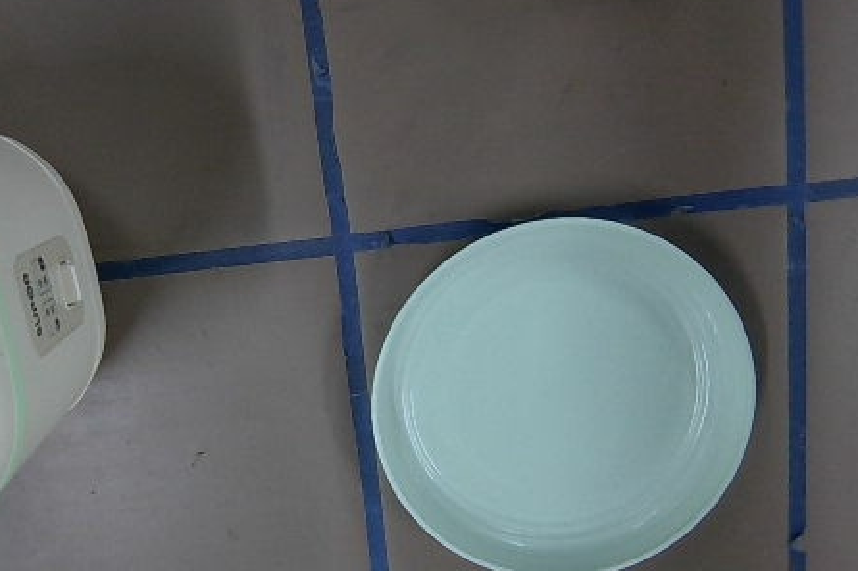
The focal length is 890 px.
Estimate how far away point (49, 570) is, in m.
0.523
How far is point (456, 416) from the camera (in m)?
0.487
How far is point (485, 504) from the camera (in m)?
0.497
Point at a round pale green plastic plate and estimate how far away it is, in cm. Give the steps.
Pixel: (564, 381)
Edges: (374, 399), (755, 399)
Size in the image = 755 - 374 = 381 px
Actual size ~ 20.2 cm
Depth = focal length * actual size / size in the image = 890 * 20.2 / 381 = 47.2 cm
